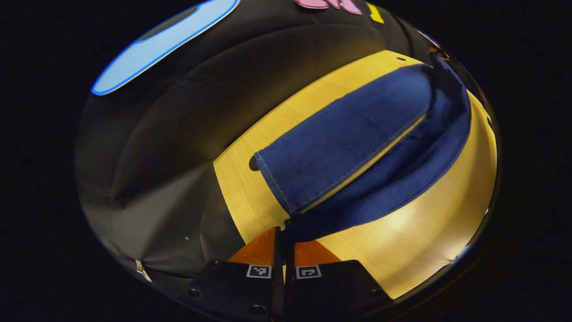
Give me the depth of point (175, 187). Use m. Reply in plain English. Point (175, 187) lies at roughly 0.26 meters from the camera.
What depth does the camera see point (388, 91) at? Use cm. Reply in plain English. The distance between the lens and point (388, 91) is 17 centimeters.
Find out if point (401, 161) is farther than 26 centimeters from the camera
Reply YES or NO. NO
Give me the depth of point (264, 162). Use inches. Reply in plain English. The distance between the lens and point (264, 162) is 8 inches.
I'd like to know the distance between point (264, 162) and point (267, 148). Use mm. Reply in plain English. distance from point (264, 162) to point (267, 148) is roughly 27 millimeters
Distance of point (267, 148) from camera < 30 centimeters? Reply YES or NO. YES
